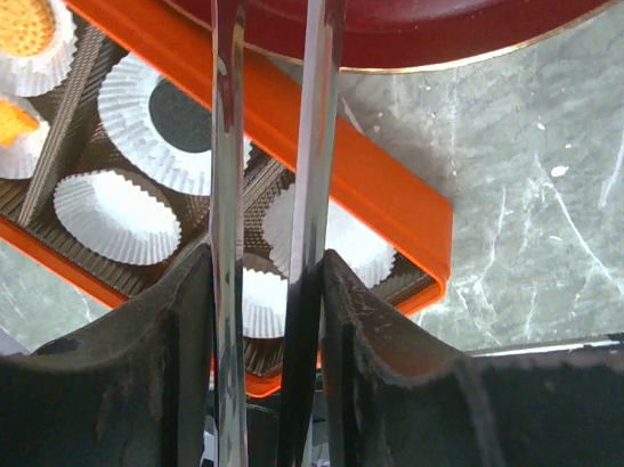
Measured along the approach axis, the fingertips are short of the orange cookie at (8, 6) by 7 in.
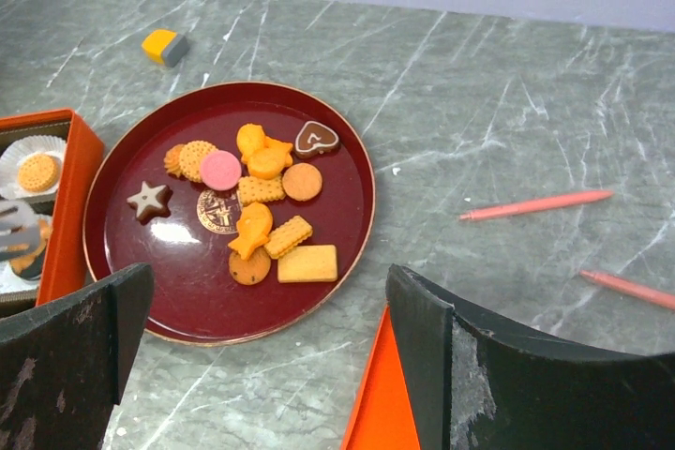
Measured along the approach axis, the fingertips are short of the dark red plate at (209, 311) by 4 in.
